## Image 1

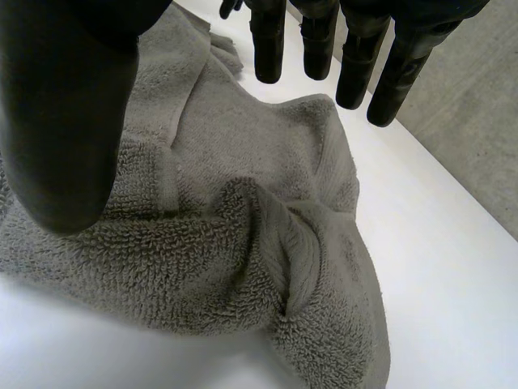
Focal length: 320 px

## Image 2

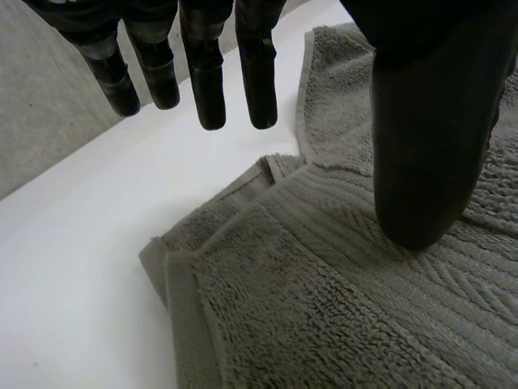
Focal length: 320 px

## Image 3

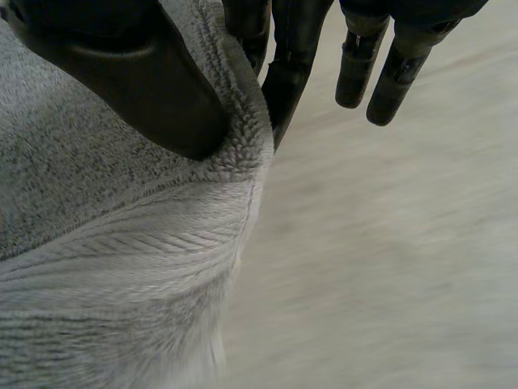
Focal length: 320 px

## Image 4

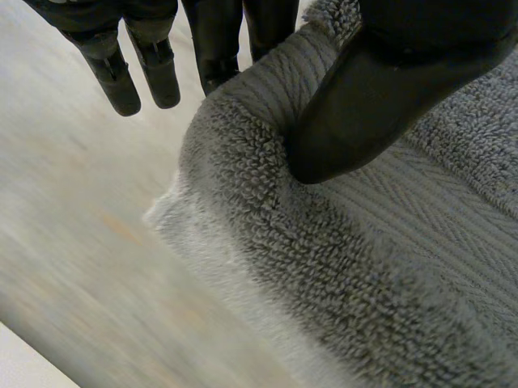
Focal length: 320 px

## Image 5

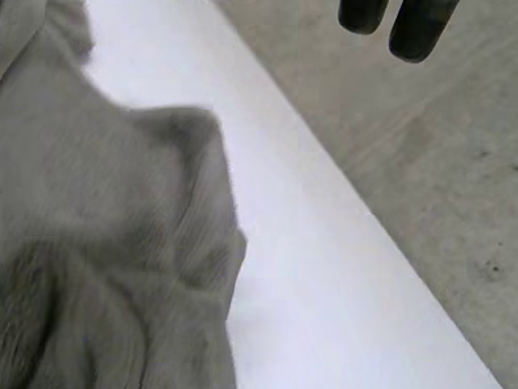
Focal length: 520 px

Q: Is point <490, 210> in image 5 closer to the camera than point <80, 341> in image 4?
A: no
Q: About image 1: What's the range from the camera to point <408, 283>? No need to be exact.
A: 31 centimetres
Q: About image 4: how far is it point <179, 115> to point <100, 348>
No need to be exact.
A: 40 centimetres
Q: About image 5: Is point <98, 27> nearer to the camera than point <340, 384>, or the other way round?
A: point <340, 384>
